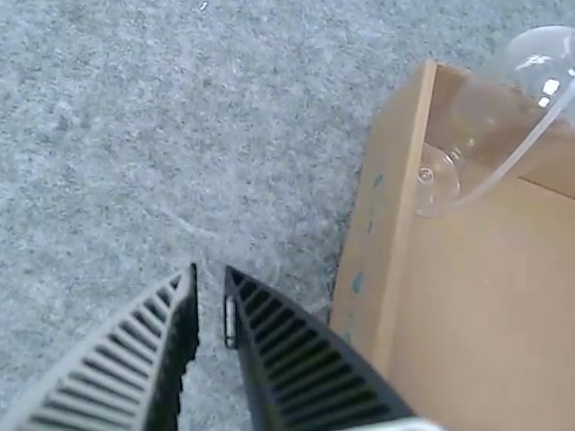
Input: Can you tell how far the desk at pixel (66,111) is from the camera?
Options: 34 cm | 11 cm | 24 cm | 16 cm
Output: 24 cm
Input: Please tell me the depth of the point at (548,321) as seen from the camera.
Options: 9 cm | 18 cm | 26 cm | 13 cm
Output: 26 cm
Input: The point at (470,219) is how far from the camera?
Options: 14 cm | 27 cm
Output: 27 cm
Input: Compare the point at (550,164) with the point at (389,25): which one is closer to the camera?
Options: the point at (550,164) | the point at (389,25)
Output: the point at (550,164)
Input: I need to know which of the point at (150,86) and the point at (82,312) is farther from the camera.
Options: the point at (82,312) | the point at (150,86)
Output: the point at (150,86)
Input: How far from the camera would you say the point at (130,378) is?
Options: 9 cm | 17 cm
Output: 9 cm
